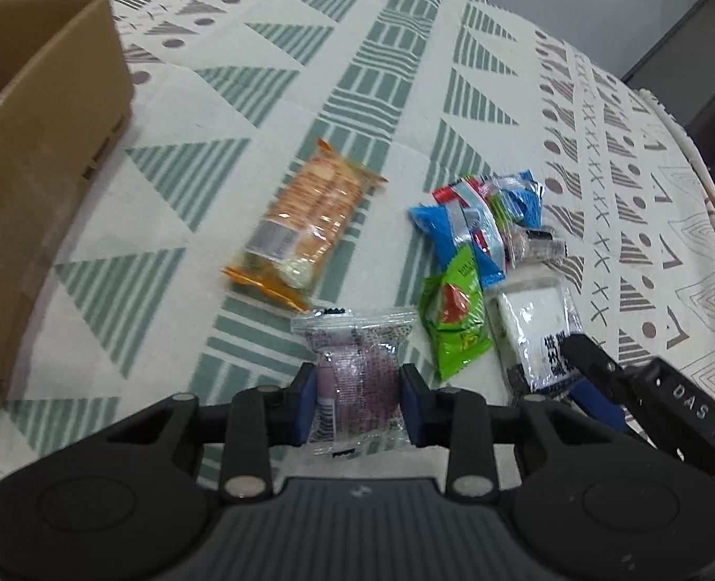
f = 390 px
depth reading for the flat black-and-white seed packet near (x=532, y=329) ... 205 millimetres.
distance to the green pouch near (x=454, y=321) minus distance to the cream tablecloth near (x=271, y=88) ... -51 millimetres.
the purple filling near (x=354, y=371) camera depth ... 137 millimetres.
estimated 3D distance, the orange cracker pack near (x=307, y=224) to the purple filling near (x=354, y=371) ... 80 millimetres.
